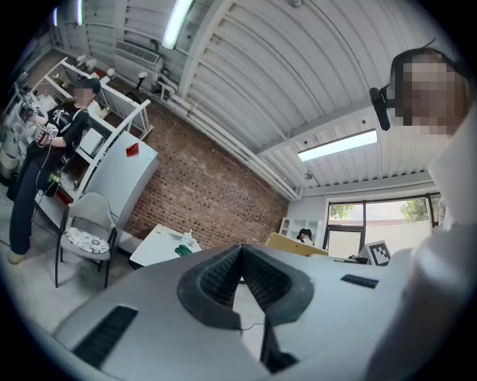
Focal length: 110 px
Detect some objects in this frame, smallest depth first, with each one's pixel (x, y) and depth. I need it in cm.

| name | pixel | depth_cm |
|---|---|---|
| yellow wooden board | [275, 240] | 25.8 |
| white table | [159, 245] | 76.2 |
| dark green cloth | [182, 250] | 82.6 |
| white shelf | [297, 222] | 276.2 |
| white cabinet | [290, 228] | 277.2 |

